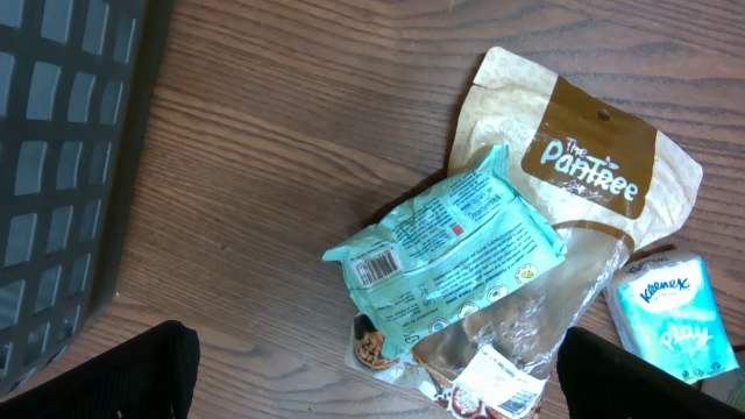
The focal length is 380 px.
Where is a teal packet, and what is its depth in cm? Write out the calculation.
Pixel: (463, 243)
Opposite edges: (359, 308), (528, 204)
Span in pixels = √((528 - 359)² + (308 - 204)²) = 198 px
Actual span ≈ 11.5 cm
Depth = focal length · actual span / span in pixels = 380 · 11.5 / 198 = 22.1 cm
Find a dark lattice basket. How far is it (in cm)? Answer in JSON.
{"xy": [82, 45], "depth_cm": 18.3}
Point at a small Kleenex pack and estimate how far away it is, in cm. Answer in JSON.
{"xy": [658, 291], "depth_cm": 22.1}
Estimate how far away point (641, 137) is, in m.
0.218
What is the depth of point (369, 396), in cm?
28.3
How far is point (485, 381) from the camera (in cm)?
22.5
